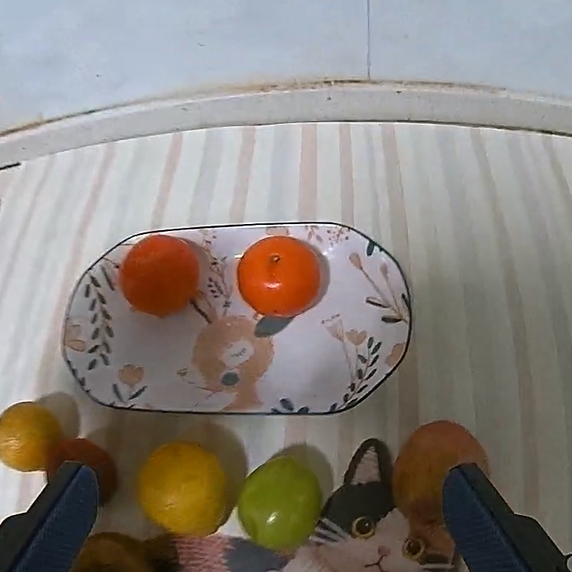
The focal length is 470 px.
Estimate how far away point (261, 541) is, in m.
0.282
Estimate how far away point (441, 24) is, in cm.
34.1
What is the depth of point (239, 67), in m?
0.416
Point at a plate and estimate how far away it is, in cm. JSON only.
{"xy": [376, 346], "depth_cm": 34.4}
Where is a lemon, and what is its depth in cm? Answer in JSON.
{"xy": [180, 488], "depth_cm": 28.0}
